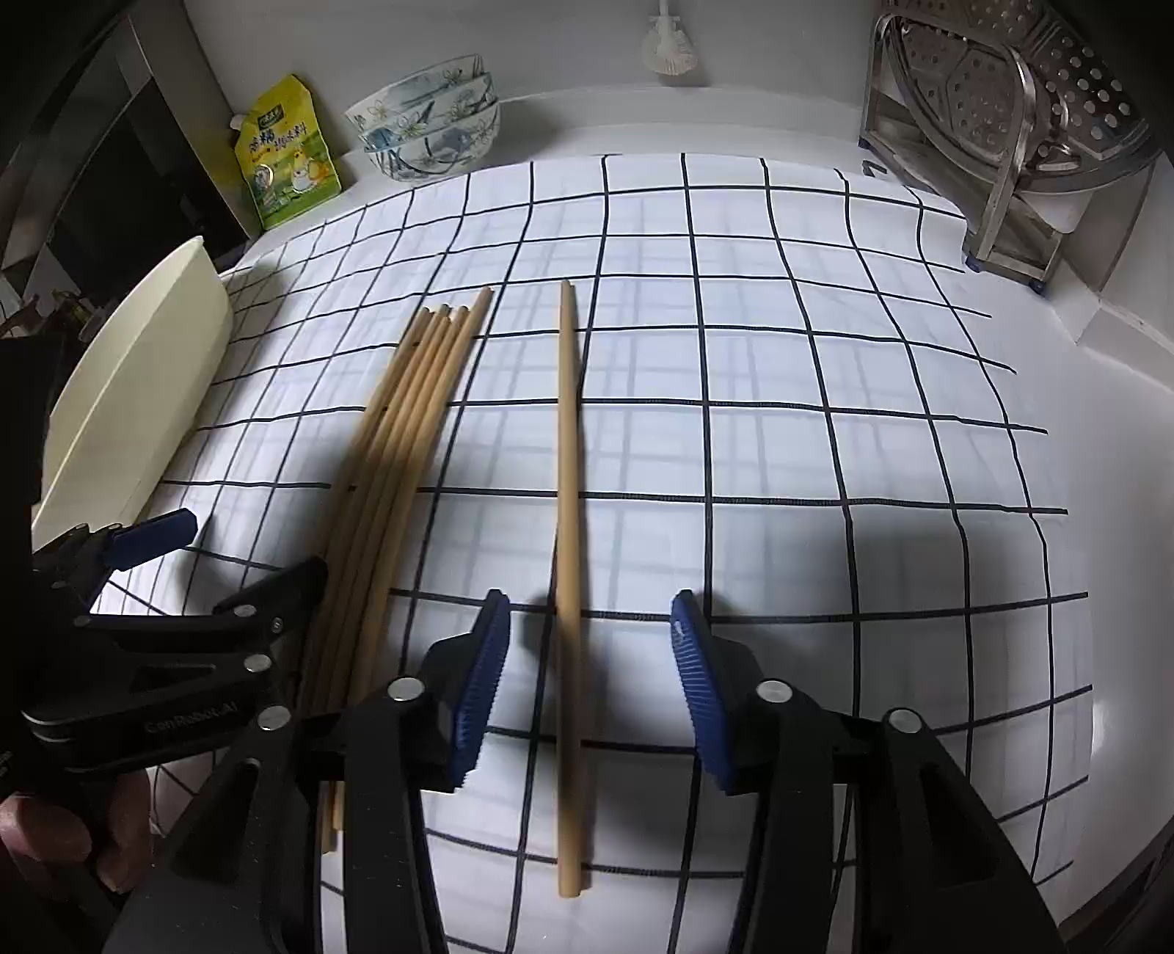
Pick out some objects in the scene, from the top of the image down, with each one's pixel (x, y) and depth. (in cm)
floral ceramic bowl: [454, 147]; 24.9 cm
checkered cloth: [795, 419]; 14.9 cm
wooden stick: [361, 442]; 17.1 cm
wooden stick: [568, 600]; 13.2 cm
wooden stick: [342, 620]; 13.7 cm
wooden stick: [320, 661]; 13.2 cm

